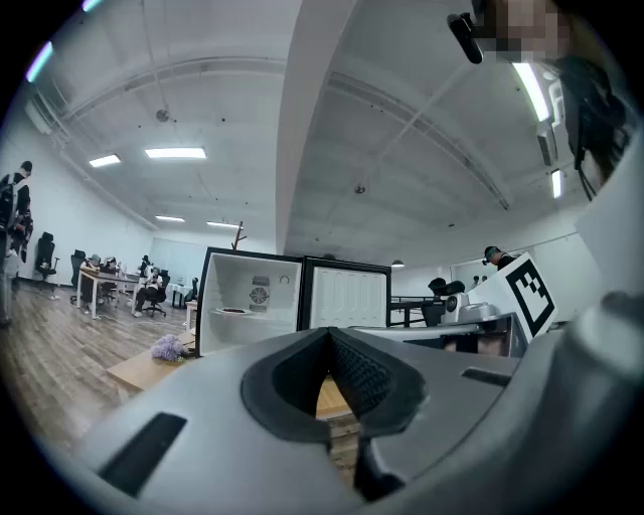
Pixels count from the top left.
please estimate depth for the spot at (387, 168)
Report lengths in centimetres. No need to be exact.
265 cm.

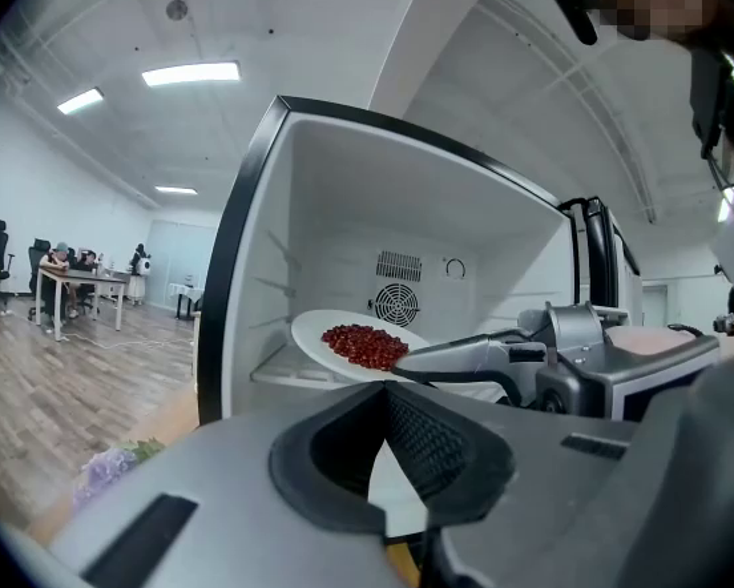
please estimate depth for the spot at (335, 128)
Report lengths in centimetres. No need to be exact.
15 cm.

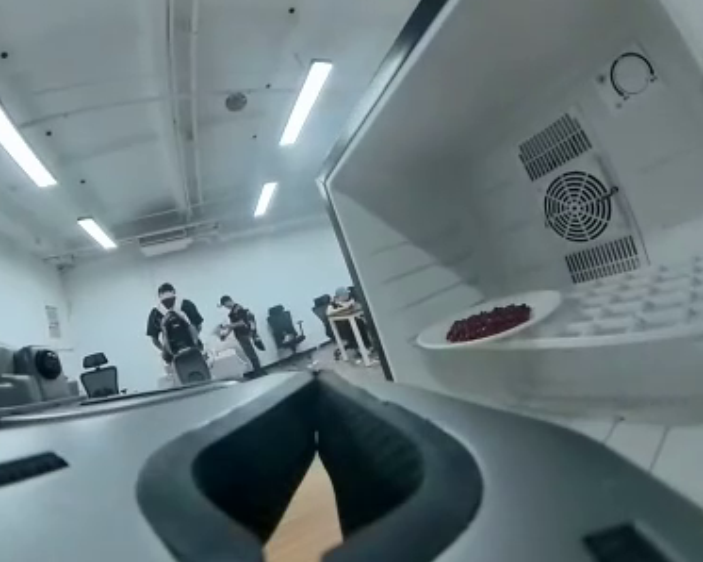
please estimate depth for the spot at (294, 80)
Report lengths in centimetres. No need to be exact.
276 cm.

